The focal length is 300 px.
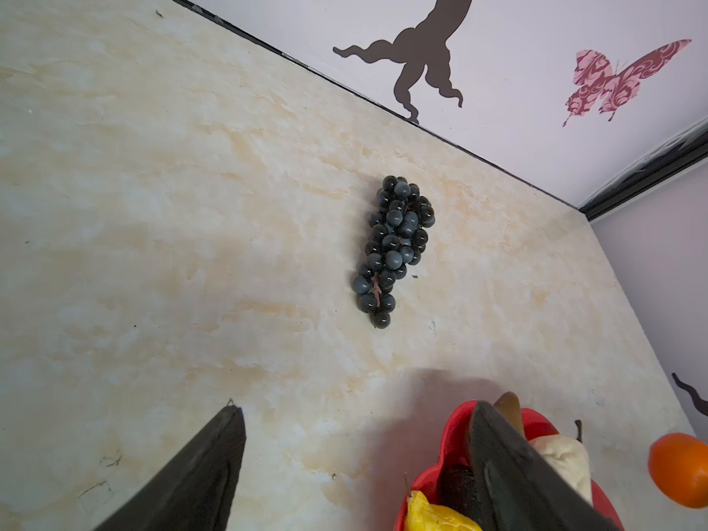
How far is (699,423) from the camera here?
56.3 cm

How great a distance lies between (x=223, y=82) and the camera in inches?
13.46

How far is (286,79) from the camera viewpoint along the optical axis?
1.311 feet

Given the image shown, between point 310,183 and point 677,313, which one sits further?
point 677,313

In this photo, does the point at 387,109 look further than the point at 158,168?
Yes

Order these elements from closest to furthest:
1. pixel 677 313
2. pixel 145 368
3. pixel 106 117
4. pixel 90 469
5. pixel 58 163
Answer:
pixel 90 469 → pixel 145 368 → pixel 58 163 → pixel 106 117 → pixel 677 313

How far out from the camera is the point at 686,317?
23.53 inches

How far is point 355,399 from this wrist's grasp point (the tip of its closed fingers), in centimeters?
17.3

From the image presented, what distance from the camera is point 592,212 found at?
2.509ft

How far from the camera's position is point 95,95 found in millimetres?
261

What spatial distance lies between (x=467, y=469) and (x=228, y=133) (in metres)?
0.37

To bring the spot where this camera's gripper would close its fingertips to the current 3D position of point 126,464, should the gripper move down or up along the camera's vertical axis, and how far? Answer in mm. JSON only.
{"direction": "down", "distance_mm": 62}

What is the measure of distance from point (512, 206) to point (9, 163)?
653mm

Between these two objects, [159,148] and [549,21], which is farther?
[549,21]

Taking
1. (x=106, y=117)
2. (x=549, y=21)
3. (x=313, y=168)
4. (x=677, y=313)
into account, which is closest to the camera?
(x=106, y=117)

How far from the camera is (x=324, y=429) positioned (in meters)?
0.24

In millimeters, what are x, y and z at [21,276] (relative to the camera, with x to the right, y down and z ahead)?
(-212, 7, 188)

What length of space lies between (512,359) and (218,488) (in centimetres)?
38.3

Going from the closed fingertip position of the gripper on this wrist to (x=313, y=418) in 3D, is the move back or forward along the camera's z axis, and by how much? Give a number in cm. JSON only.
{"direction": "forward", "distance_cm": 14.0}

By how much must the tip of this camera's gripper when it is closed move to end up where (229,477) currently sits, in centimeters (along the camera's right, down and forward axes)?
(-3.6, 1.1, -0.8)

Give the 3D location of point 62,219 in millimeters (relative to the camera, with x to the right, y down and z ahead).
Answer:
(-209, -31, 211)

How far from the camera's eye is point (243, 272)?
0.851ft

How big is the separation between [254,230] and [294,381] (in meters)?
0.13

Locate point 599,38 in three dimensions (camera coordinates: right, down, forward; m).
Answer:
(0.397, -0.345, 0.468)

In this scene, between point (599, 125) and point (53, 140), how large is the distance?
84.4 centimetres

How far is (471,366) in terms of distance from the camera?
34.1 cm

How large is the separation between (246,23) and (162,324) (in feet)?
1.38
